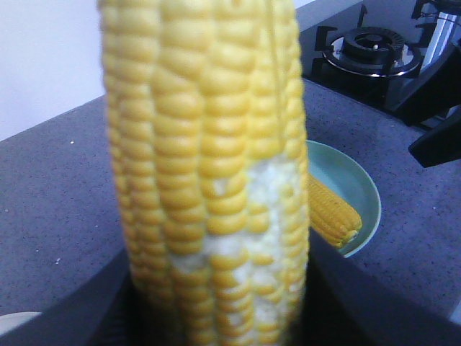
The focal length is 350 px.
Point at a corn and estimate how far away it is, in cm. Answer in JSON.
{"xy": [204, 83], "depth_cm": 6.7}
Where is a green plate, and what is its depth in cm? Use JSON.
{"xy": [330, 165], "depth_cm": 47.5}
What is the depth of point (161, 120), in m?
0.072
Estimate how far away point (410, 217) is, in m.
0.426
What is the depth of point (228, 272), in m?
0.078
